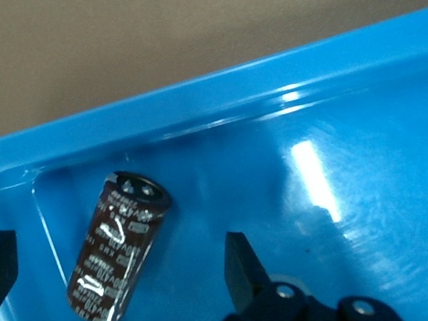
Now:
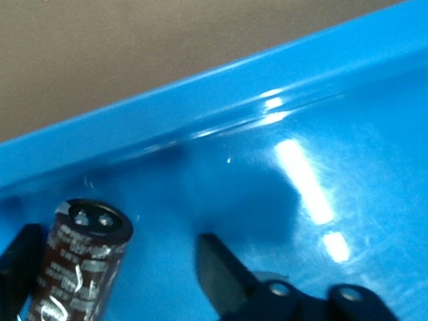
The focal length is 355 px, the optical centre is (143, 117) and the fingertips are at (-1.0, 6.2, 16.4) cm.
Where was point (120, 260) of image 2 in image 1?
[159, 225]
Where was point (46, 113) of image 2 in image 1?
[97, 94]
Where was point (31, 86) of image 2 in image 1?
[85, 69]
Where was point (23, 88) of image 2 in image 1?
[77, 70]
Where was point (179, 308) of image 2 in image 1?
[206, 272]
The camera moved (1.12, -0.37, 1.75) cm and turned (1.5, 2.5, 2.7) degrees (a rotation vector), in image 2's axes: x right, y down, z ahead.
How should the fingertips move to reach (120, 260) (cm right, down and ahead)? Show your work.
Same point in image 1: (159, 225)
Lens distortion: small
Without the rotation = (159, 225) rotated by (-1.5, -2.5, -2.7) degrees = (149, 235)
Parallax in x = 149 - 120 = 29 px
Pixels from centre = 149 - 143 = 6 px
Depth = (focal length * move right - pixels from centre * move ahead) / parallax = (355 * 1.12 - 6 * 1.75) / 29 = (397.6 - 10.5) / 29 = 387.1 / 29 = 13.3 cm
Right of the camera = (x - centre x) * depth / focal length = (120 - 143) * 13.3 / 355 = -0.9 cm
Down from the camera = (y - centre y) * depth / focal length = (260 - 117) * 13.3 / 355 = 5.4 cm
From the fingertips = (right, down, depth) - fingertips = (-0.9, 5.4, 13.3) - (-1.0, 6.2, 16.4) = (0.1, -0.8, -3.1) cm
Between the fingers? maybe
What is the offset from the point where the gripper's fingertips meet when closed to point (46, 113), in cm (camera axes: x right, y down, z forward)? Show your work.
Same point in image 1: (97, 94)
Lens distortion: small
Without the rotation = (97, 94) rotated by (-1.5, -2.5, -2.7) degrees = (80, 106)
Parallax in x = 80 - 46 = 34 px
Pixels from centre = 80 - 143 = -63 px
Depth = (focal length * move right - pixels from centre * move ahead) / parallax = (355 * 1.12 - (-63) * 1.75) / 34 = (397.6 - (-110.25)) / 34 = 507.85 / 34 = 14.9 cm
Right of the camera = (x - centre x) * depth / focal length = (46 - 143) * 14.9 / 355 = -4.1 cm
Down from the camera = (y - centre y) * depth / focal length = (113 - 117) * 14.9 / 355 = -0.2 cm
From the fingertips = (right, down, depth) - fingertips = (-4.1, -0.2, 14.9) - (-1.0, 6.2, 16.4) = (-3.1, -6.4, -1.5) cm
Between the fingers? no
